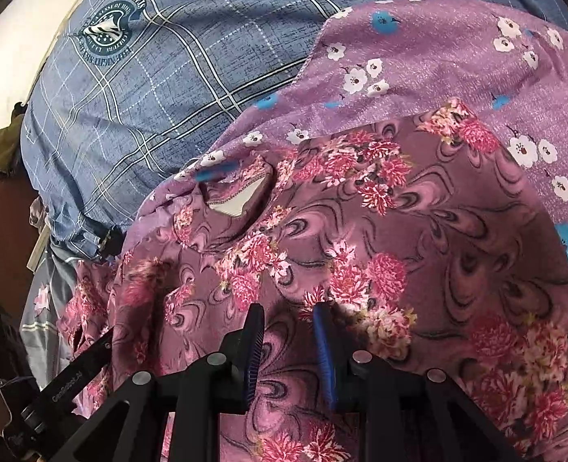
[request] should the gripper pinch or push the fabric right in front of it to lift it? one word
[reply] Pinch
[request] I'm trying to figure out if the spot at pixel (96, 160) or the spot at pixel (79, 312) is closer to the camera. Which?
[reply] the spot at pixel (79, 312)
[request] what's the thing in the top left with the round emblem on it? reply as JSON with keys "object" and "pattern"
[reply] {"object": "blue fabric item", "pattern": "plaid"}
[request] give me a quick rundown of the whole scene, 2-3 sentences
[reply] A black two-jaw gripper is reaching in from the bottom over a maroon garment with pink flowers and dark swirls. Behind it lie a purple cloth with white and blue flowers and a blue plaid fabric item with a round emblem. Some grey fabric and darker stuff show along the left edge.
